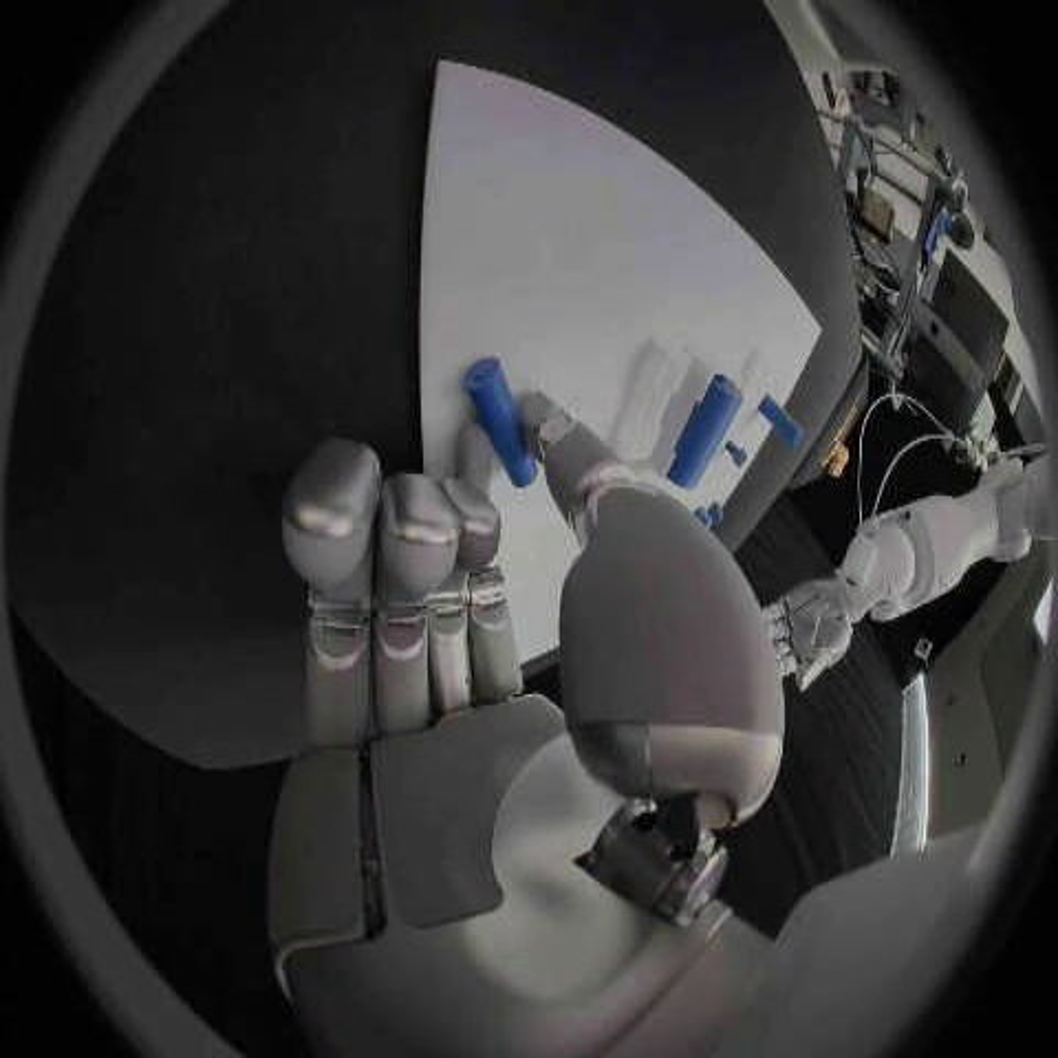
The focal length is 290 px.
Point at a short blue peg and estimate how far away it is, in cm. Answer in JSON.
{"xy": [501, 422], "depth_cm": 11.7}
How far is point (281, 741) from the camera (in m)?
0.220
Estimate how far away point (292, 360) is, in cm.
7.5
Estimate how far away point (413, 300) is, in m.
0.084
